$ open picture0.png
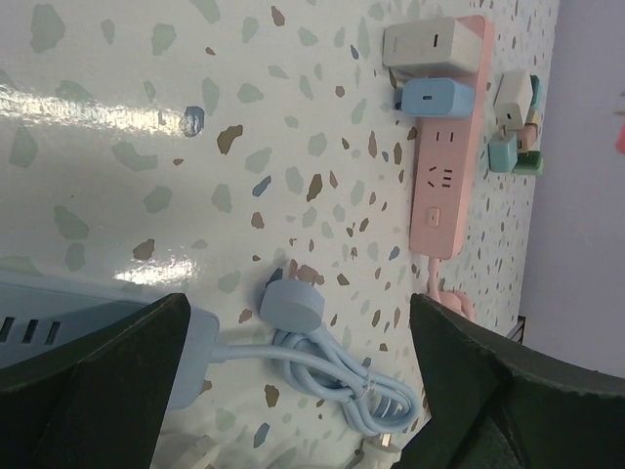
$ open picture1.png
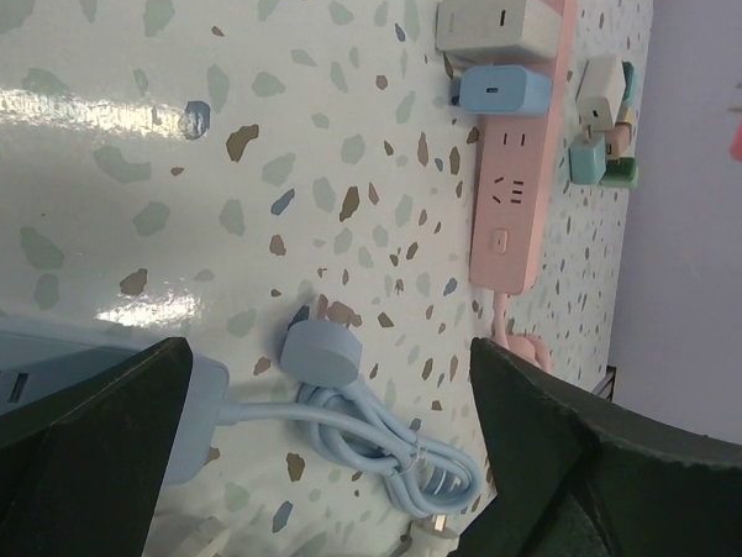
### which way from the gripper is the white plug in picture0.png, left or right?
Right.

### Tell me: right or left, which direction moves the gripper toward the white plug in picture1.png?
Right.

